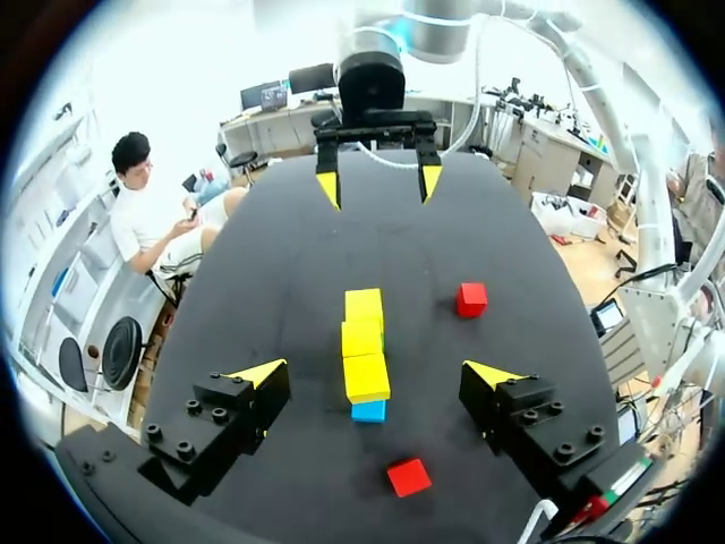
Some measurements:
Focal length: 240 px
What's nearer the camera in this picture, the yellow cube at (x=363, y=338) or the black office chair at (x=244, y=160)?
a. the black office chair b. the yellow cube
b
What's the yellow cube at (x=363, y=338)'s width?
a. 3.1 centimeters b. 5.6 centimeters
a
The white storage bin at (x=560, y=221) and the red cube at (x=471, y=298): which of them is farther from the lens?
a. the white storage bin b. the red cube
a
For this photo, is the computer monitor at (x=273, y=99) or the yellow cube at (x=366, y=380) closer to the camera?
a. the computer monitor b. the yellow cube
b
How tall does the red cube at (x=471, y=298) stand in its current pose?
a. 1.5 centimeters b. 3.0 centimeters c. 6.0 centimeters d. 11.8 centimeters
b
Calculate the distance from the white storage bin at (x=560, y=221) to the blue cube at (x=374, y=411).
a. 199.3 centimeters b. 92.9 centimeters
a
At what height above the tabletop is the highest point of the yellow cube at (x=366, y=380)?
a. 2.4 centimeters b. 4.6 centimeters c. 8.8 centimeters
c
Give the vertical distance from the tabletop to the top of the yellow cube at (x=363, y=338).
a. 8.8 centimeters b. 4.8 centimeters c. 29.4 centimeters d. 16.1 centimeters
a
